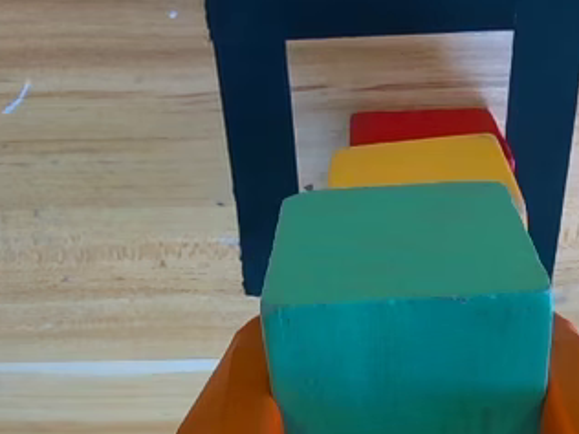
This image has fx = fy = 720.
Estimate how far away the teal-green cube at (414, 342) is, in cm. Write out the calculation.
True size ≈ 4.2 cm
Edges: (265, 347), (549, 339)
Size in pixels = √((549 − 265)² + (347 − 339)²) = 284 px
Depth = focal length × true size / size in pixels = 720 × 4.2 / 284 = 10.6 cm
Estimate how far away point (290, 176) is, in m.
0.219
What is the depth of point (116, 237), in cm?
23.0
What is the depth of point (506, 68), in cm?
20.0
